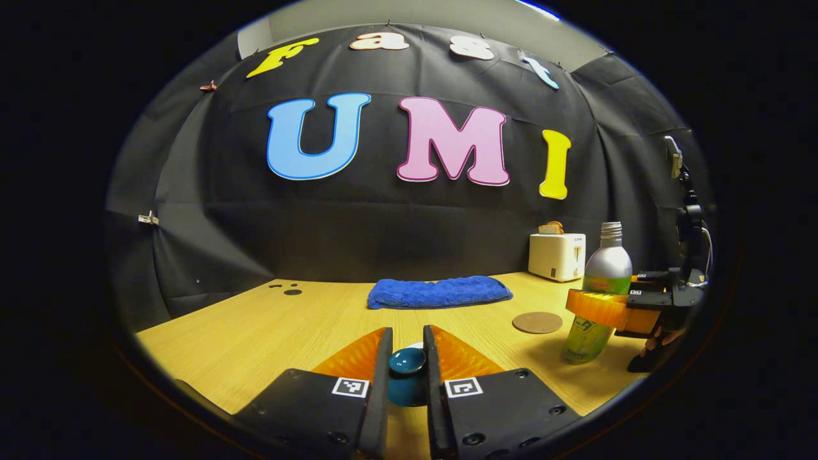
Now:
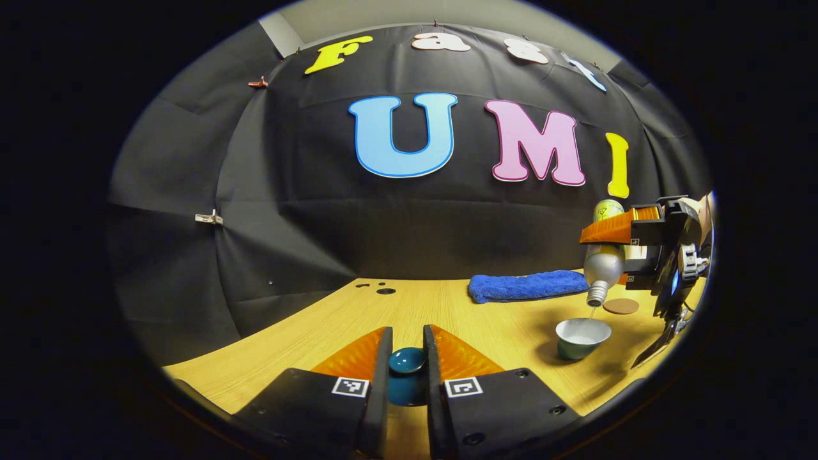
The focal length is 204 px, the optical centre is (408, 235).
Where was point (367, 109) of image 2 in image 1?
[283, 112]
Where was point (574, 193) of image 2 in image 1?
[496, 194]
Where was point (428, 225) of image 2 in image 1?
[330, 227]
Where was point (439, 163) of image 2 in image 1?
[341, 164]
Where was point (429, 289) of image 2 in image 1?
[331, 292]
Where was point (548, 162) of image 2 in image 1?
[464, 161]
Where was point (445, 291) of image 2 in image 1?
[348, 294]
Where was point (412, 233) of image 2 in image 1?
[316, 235]
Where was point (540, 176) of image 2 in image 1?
[453, 176]
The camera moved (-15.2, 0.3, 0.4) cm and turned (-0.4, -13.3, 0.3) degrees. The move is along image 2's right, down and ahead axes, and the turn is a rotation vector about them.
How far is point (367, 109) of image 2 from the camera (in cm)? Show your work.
Same point in image 1: (283, 112)
Lens distortion: too large to triangulate
Depth by eye ≈ 51.3 cm
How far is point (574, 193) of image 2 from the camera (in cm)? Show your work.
Same point in image 1: (496, 194)
Lens distortion: too large to triangulate
Depth by eye ≈ 52.1 cm
